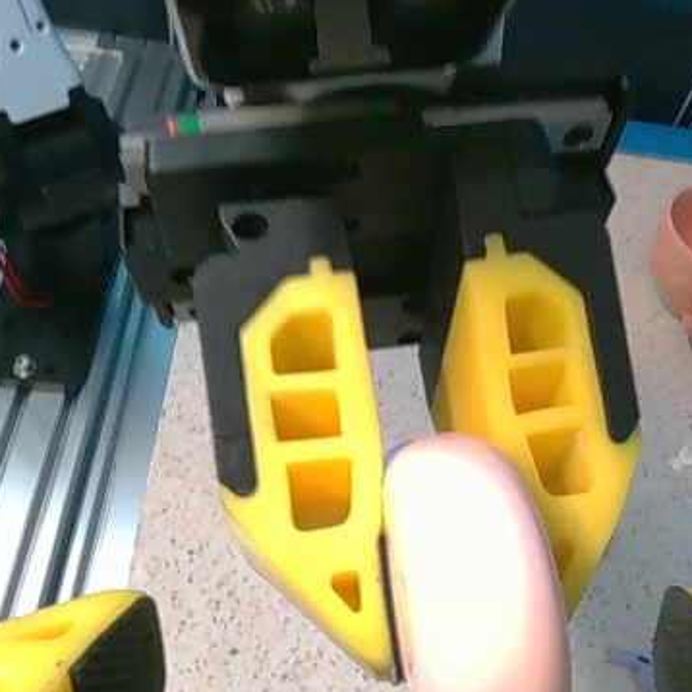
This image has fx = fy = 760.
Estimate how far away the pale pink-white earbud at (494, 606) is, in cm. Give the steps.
Physical size ≈ 2.2 cm
Endpoints: (397, 626), (558, 594)
Apparent size = sqrt((558 - 397)^2 + (626 - 594)^2) = 164 px
Depth = focal length * physical size / apparent size = 760 * 2.2 / 164 = 10.2 cm
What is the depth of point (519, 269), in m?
0.127
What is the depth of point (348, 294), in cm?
12.2
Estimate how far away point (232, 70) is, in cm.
11.8
